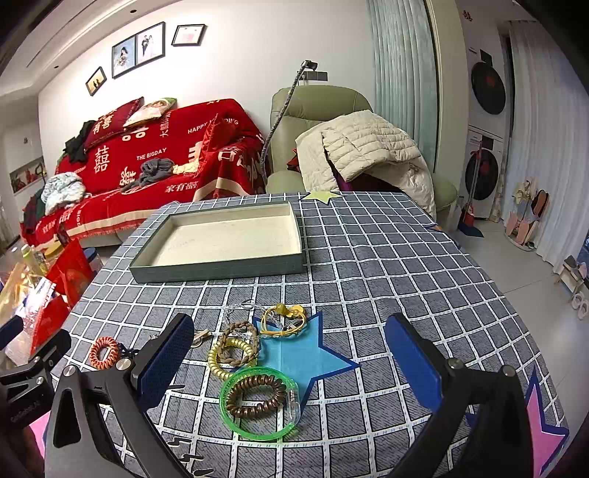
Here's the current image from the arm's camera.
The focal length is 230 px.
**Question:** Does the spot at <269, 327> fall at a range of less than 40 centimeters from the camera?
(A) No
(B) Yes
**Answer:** B

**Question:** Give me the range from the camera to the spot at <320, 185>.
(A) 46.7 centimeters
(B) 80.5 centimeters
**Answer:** B

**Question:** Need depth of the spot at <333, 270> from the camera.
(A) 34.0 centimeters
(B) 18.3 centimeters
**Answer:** A

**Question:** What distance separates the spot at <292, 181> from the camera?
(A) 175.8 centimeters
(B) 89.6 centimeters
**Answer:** B

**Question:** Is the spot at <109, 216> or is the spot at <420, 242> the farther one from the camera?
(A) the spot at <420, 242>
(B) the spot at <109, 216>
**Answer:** B

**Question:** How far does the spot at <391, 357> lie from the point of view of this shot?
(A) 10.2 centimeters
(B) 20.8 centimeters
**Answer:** B

